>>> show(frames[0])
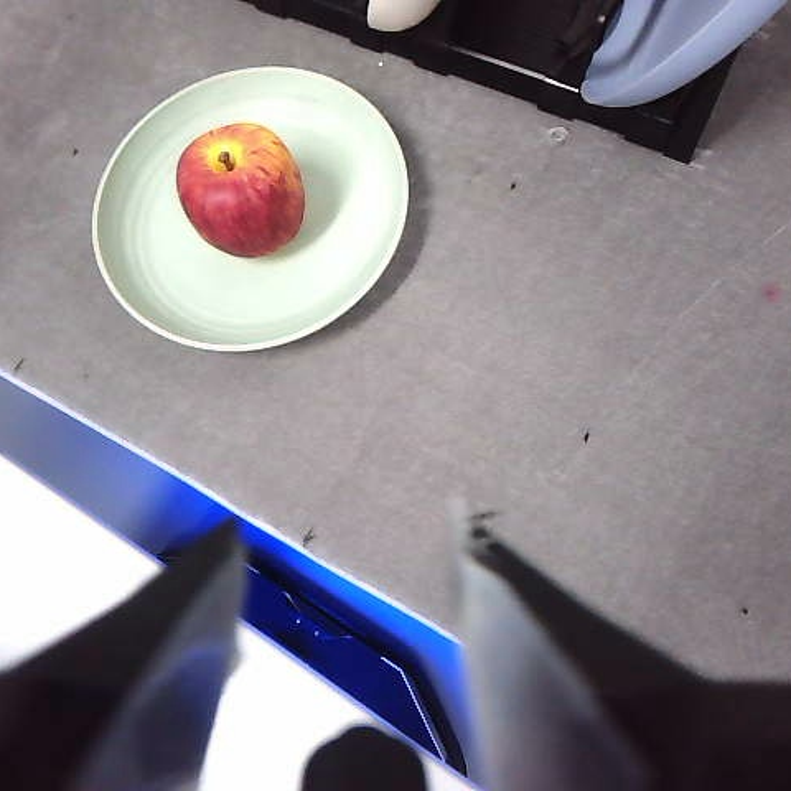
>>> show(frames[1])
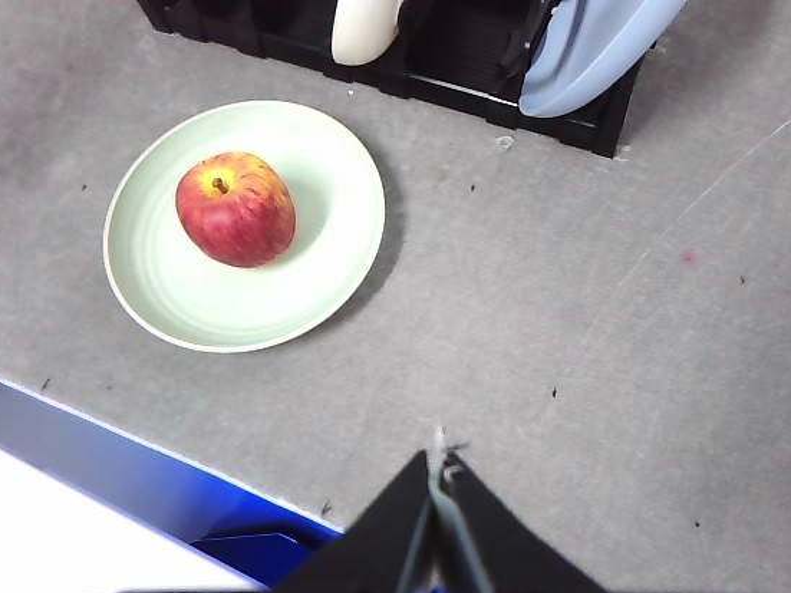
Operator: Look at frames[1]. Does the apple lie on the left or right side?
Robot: left
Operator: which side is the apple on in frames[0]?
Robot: left
